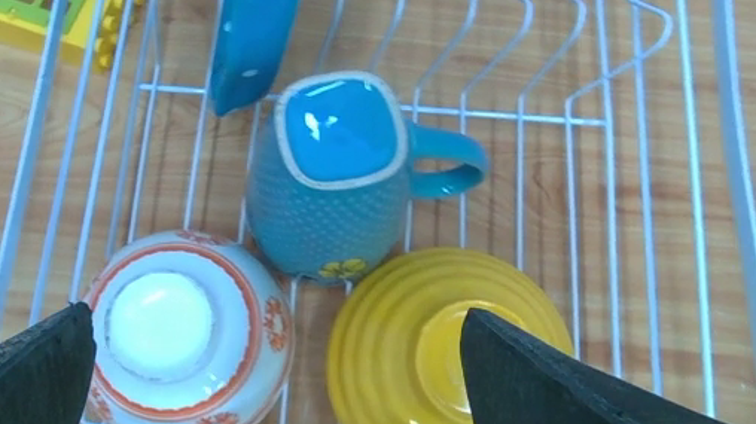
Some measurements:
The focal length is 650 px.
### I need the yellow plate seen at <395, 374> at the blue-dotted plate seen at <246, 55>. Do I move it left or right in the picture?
left

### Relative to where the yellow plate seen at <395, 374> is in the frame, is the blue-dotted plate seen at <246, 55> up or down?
up

